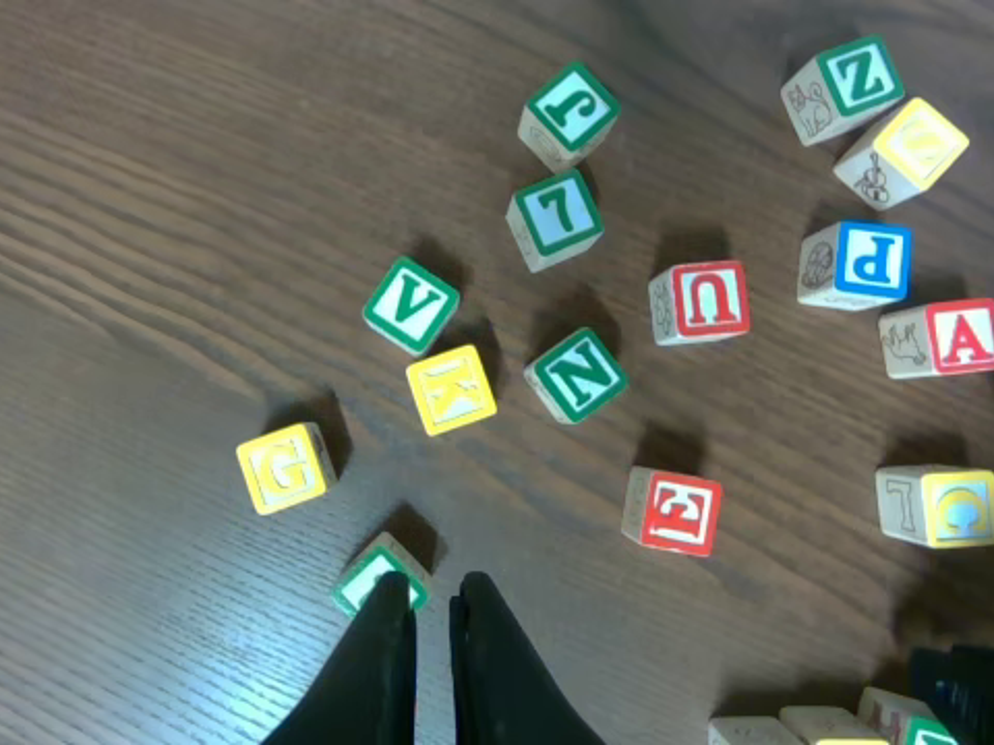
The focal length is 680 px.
required jaw opening for the yellow block seen at x=448, y=379: 3.0 cm
